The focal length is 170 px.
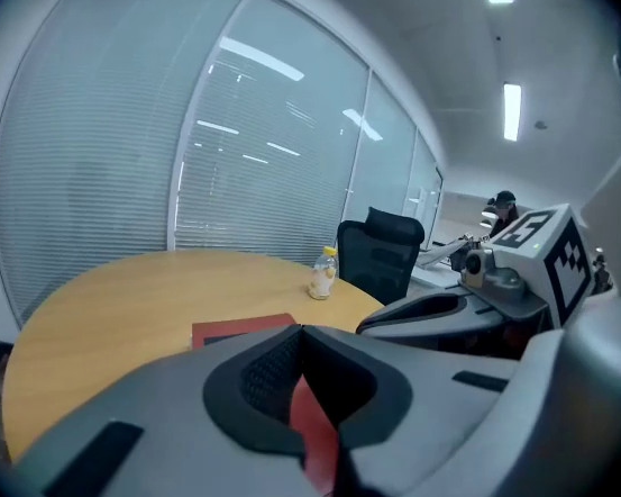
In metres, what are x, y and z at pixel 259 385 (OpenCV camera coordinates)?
(-0.021, 0.060, 0.062)

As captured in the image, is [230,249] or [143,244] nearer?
[143,244]

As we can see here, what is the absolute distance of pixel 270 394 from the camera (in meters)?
0.067

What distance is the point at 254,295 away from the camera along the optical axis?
478mm

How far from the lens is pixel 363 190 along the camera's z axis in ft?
4.457

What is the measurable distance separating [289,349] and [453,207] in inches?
179.13

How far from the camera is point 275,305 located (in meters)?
0.456

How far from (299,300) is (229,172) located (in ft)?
2.184

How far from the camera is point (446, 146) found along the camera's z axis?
2.560 meters

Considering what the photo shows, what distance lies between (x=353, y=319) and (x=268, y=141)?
2.939ft

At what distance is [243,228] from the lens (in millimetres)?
850

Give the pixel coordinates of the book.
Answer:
[243, 330]

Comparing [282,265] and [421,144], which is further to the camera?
[421,144]

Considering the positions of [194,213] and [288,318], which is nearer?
[288,318]

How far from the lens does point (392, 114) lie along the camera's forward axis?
1.335 metres

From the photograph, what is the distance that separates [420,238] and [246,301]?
2.834ft

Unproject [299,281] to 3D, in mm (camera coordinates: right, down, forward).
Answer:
(-42, 127, 641)

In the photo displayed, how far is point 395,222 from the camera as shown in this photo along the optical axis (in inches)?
32.46
